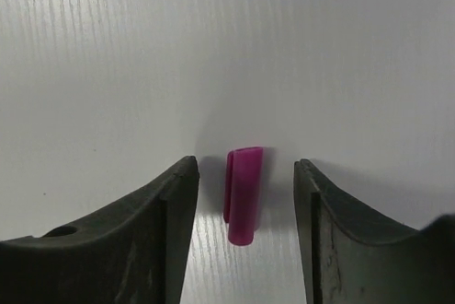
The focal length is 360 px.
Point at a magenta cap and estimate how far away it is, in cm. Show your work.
Pixel: (244, 161)
Opposite edges: (238, 245), (245, 149)
Span in pixels = sqrt((245 - 238)^2 + (245 - 149)^2) = 96 px
True span: about 4.2 cm
Distance = focal length * true span / span in pixels = 360 * 4.2 / 96 = 15.8 cm
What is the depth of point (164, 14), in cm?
14.5
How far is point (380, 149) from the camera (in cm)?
14.8
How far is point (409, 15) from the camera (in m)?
0.139
